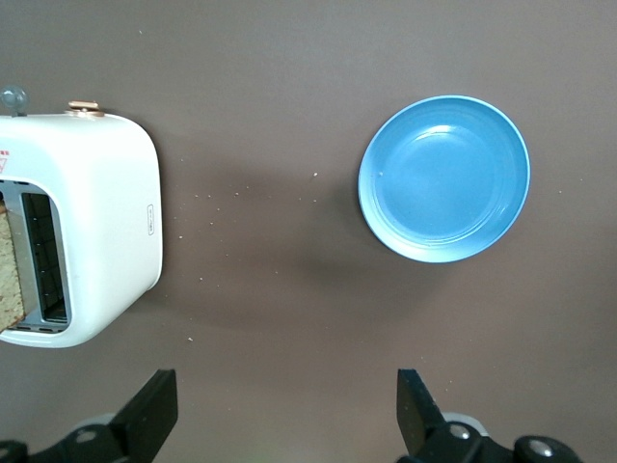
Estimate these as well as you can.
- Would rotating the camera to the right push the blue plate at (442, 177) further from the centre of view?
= no
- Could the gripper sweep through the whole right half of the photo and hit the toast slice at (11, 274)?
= no
